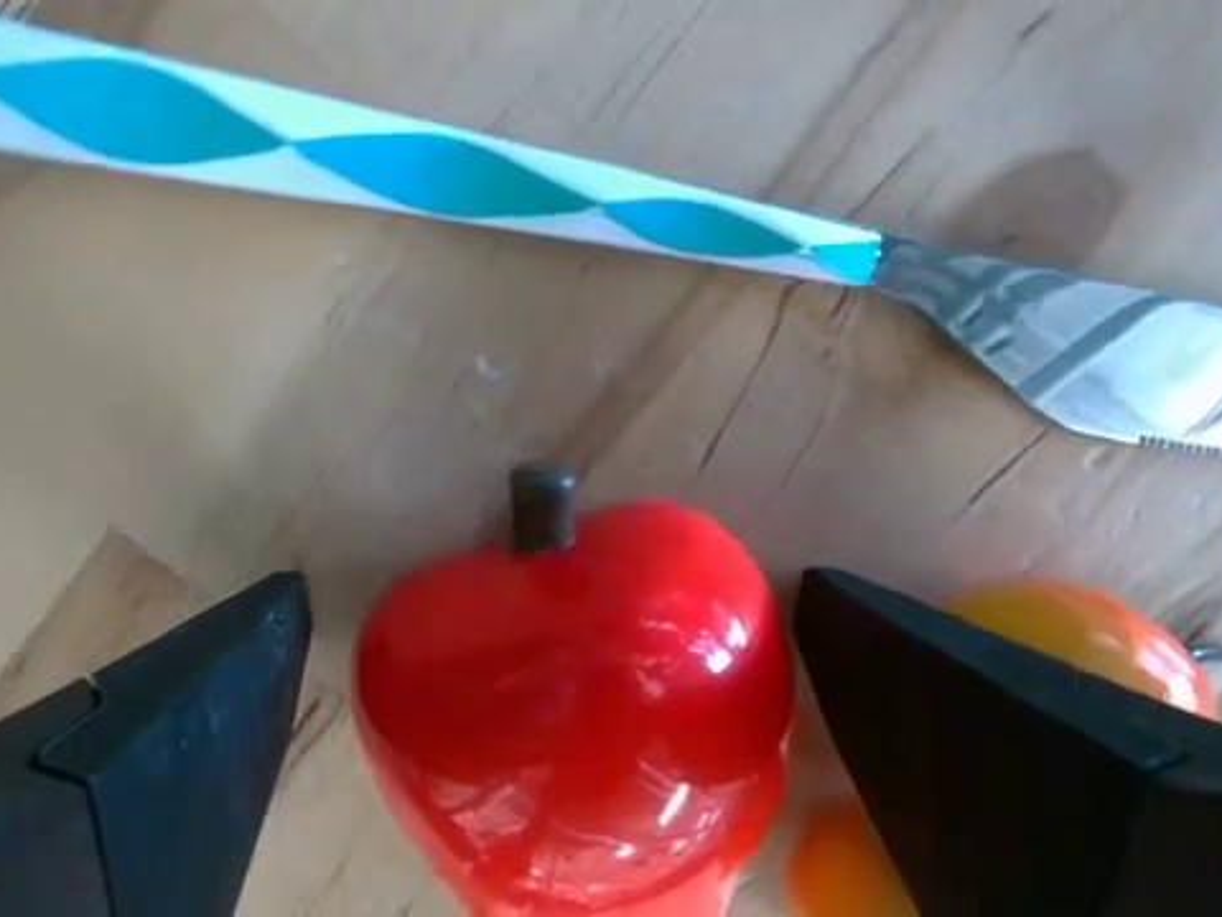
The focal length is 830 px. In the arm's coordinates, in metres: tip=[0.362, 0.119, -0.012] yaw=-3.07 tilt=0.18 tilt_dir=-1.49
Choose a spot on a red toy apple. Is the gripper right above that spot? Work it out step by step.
Red toy apple: at (576, 668)
Spot straight below the gripper: (569, 598)
Gap right in the image ≈ -0.002 m
Gap up in the image ≈ 0.002 m
Image right, in the arm's axes = (cos(yaw), sin(yaw)) = (cos(-3.07), sin(-3.07)) = (-0.997, -0.072)
Image up, in the arm's axes = (-sin(yaw), cos(yaw)) = (0.072, -0.997)
Move = gap right × image right + gap up × image up = -0.002 × (-0.997, -0.072) + 0.002 × (0.072, -0.997) = (0.002, -0.002) m
Target = tip + move = (0.362, 0.119) + (0.002, -0.002) = (0.364, 0.117) m
Distance to move = √(0.002² + (-0.002)²) = 0.003 m
Lined up (within 0.02 m)? 0.003 < 0.02, so yes
